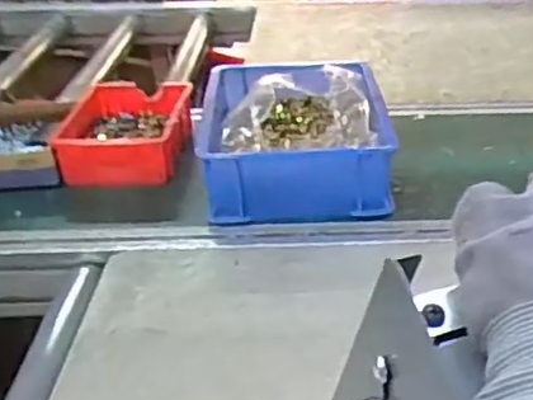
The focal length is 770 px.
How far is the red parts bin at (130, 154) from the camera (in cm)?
98.4
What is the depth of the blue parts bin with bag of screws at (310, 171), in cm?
93.0
